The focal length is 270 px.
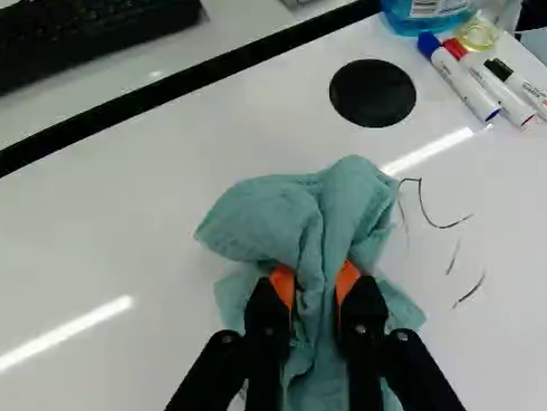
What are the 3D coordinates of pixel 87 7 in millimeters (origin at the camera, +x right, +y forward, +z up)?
(-199, 328, 214)

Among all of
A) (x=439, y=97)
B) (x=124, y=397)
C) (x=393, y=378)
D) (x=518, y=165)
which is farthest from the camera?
(x=439, y=97)

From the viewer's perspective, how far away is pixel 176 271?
0.752 feet

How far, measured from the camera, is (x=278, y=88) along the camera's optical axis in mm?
291

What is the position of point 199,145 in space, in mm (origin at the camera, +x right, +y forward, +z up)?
(-70, 275, 57)

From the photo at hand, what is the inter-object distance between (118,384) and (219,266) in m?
0.108

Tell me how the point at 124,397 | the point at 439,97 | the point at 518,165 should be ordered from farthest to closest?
the point at 439,97, the point at 518,165, the point at 124,397

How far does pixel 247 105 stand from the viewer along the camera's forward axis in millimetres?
287

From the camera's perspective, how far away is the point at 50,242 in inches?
10.05

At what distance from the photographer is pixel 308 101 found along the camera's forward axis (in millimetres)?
280

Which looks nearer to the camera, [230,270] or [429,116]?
[230,270]

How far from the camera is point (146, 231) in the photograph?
0.247 metres

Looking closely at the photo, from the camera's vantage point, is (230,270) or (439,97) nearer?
(230,270)

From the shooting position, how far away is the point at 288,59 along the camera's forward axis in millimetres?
304

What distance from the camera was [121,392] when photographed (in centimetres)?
20.0

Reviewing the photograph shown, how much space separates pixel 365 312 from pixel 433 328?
0.368 feet

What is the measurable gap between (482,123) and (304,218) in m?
0.232

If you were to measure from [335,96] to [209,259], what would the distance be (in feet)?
0.661

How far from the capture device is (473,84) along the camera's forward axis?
0.241 metres

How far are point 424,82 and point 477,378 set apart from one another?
10.93 inches

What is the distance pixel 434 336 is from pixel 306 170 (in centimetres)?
17.5

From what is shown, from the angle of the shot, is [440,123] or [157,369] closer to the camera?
[157,369]

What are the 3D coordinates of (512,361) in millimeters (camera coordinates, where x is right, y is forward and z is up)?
(177, 164, -116)
